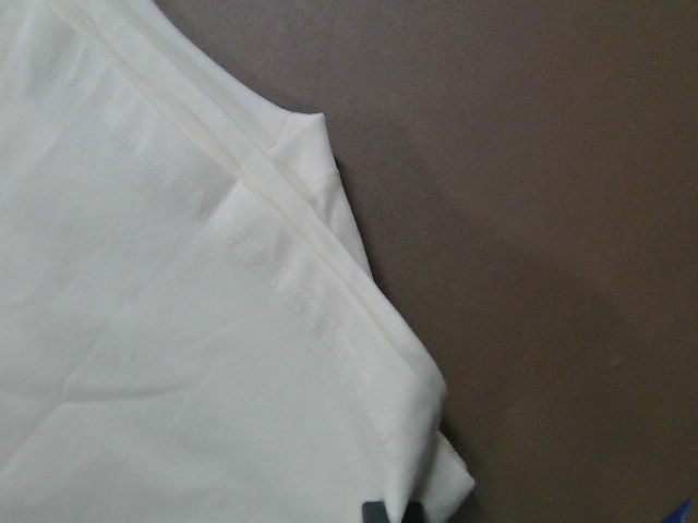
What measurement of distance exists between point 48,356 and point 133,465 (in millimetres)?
55

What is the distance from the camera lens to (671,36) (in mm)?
190

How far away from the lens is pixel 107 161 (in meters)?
0.209

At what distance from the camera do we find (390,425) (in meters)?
0.160

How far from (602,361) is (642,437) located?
0.103ft

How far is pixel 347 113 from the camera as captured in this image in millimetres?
199

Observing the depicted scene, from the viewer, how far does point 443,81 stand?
0.645 ft

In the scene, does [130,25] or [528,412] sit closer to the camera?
[528,412]

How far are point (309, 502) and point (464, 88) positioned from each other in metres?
0.165

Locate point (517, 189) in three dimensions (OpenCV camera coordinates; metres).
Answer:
(0.064, -0.027, 0.193)

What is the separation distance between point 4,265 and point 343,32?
0.546ft

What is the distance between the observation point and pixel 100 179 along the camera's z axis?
0.208 m

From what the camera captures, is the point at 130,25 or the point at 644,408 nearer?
the point at 644,408

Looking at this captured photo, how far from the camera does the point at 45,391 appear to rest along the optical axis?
0.201 m

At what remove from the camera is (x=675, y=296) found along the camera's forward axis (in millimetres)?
186

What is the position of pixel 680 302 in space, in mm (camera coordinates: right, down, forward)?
(122, 16, 186)

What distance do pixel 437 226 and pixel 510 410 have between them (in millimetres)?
75

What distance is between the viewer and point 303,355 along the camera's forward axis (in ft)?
0.624

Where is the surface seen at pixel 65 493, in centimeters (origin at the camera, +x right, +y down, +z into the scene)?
(-11.2, 9.2, 19.8)

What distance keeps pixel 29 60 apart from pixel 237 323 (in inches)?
5.67
